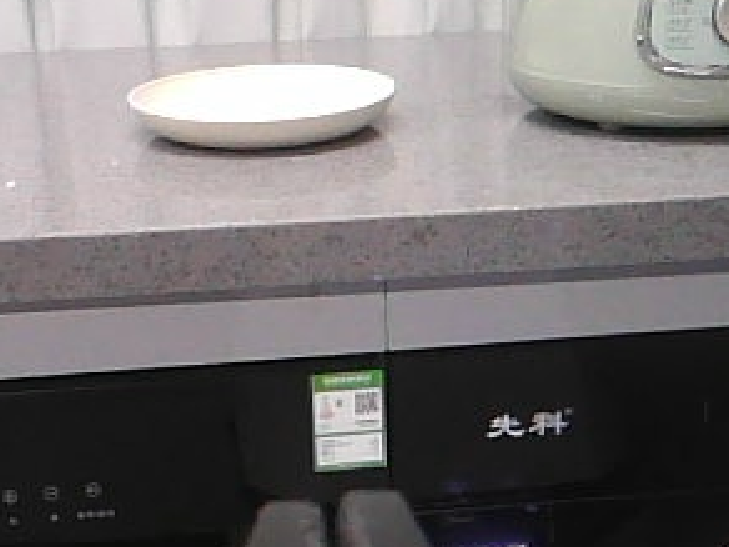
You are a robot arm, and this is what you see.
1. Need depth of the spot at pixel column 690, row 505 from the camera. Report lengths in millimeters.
It's 807 mm away.
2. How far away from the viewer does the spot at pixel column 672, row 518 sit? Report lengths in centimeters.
The camera is 81.0 cm from the spot at pixel column 672, row 518.
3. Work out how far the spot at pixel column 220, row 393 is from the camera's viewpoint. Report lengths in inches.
That's 29.2 in.
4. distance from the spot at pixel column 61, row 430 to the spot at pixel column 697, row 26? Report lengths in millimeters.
My estimate is 469 mm.
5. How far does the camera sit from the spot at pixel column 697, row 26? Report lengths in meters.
Somewhere near 0.795 m.
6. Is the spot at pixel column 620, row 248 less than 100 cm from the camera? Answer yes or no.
yes
